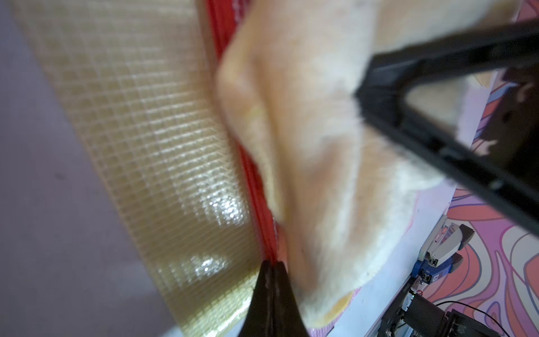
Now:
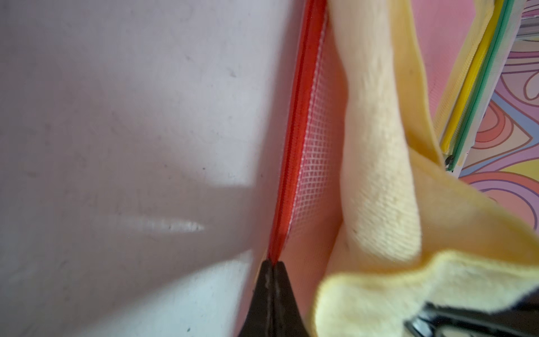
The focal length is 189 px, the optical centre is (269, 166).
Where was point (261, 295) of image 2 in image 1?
on the gripper
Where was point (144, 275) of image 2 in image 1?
out of view
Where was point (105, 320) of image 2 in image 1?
out of view
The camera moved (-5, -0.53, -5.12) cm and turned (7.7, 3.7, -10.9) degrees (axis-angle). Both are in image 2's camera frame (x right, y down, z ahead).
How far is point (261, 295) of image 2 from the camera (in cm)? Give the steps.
Same point in image 1: it moves with the camera, so can't triangulate
Depth by eye ≈ 7.1 cm
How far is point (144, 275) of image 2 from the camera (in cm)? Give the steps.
Same point in image 1: out of view, so can't triangulate
Depth by eye ≈ 7.4 cm
